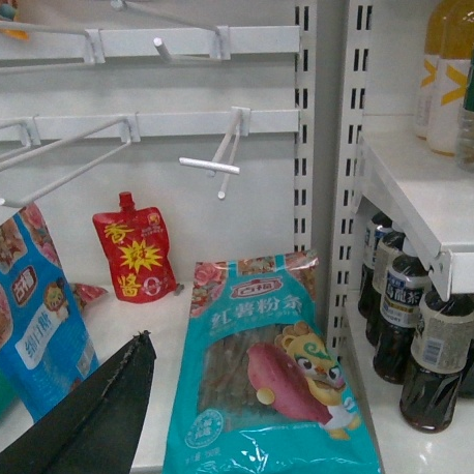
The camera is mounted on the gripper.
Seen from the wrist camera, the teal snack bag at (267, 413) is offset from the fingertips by 2 centimetres left.
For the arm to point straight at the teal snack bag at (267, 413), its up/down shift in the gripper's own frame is 27 centimetres down.
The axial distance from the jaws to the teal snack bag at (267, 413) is 20 centimetres.
